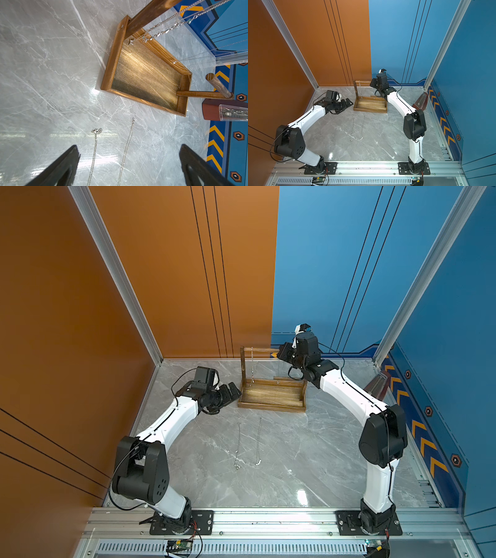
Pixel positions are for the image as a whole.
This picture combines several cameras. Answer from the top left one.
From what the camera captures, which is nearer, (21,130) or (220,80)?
(21,130)

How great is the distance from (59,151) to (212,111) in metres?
0.61

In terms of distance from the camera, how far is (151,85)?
300 mm

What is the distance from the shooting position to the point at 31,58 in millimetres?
164

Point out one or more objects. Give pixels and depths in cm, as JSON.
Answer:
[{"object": "floor", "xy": [32, 80], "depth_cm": 16.6}]

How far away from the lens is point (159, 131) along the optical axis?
331 millimetres

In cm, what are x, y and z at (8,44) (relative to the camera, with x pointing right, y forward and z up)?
(-15.9, 15.1, 6.3)

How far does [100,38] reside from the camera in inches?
8.56

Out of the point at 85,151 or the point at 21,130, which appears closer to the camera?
the point at 21,130

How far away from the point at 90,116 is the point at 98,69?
0.09 meters

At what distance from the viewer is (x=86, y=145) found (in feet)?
0.70

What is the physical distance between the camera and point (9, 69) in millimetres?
153

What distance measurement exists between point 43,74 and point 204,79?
0.64 metres

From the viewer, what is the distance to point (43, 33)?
0.17 metres

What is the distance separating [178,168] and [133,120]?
0.31m

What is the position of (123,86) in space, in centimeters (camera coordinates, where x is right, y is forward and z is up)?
(-0.2, 24.8, 1.6)

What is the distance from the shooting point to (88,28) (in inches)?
8.08
